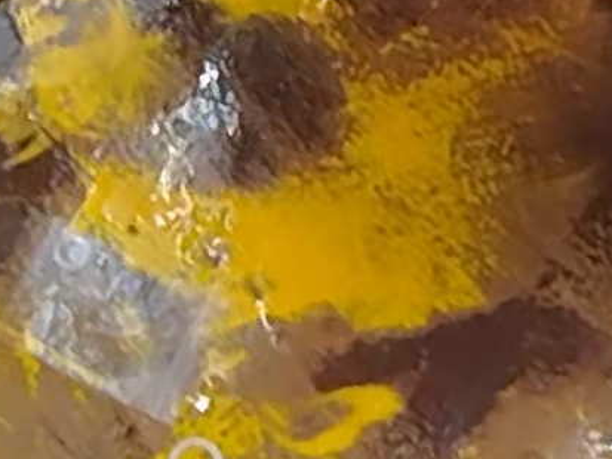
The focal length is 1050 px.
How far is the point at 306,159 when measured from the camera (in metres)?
0.537

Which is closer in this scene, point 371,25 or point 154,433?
point 154,433

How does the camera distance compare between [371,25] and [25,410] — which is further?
[371,25]

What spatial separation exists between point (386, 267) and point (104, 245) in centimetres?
14.2

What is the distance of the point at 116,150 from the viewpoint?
0.535m

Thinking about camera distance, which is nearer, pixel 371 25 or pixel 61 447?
pixel 61 447

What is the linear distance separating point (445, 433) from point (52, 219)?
0.220 metres

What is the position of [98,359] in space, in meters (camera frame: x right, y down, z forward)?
(-0.102, 0.064, 0.511)

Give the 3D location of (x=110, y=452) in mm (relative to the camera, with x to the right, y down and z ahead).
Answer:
(-94, 107, 502)

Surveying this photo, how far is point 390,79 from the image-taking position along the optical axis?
551 millimetres

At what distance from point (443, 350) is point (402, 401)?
0.033 meters

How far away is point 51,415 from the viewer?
50.4 centimetres

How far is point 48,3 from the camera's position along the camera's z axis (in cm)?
56.1

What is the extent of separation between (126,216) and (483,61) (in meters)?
0.202

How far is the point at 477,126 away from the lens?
1.788 ft

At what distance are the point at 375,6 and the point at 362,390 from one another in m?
0.202

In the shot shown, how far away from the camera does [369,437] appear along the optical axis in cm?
50.6

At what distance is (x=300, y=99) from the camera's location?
54.6 centimetres

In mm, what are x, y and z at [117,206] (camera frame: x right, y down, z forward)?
(-96, -12, 527)

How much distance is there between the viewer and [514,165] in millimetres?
540

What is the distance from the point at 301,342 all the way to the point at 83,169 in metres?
0.142
